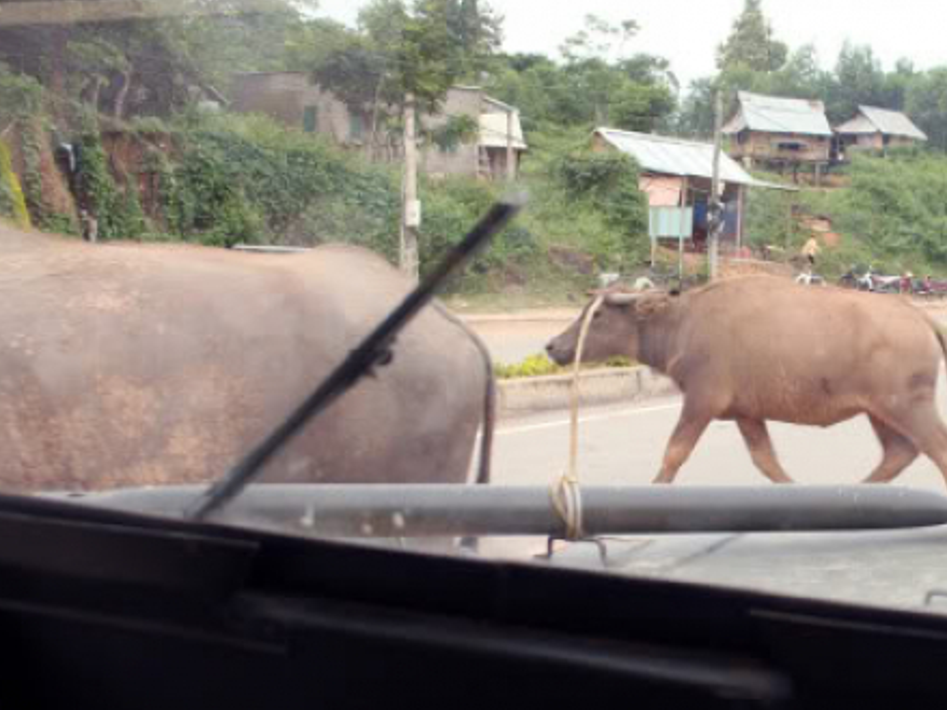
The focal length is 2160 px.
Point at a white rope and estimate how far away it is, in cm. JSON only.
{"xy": [568, 480], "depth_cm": 427.5}
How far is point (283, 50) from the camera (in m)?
3.818
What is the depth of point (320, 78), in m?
3.841
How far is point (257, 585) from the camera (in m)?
3.485
